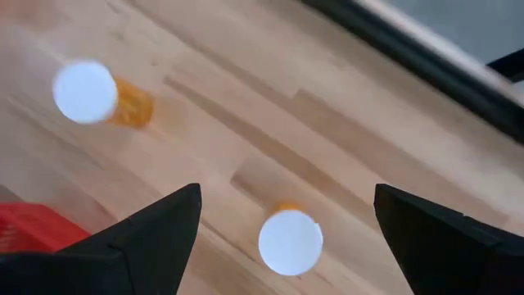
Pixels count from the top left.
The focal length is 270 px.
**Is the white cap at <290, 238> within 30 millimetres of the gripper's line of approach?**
no

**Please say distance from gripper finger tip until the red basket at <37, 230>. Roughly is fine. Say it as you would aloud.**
two hundred thirty-four millimetres

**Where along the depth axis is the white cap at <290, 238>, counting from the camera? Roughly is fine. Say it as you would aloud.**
one hundred eighty-six millimetres

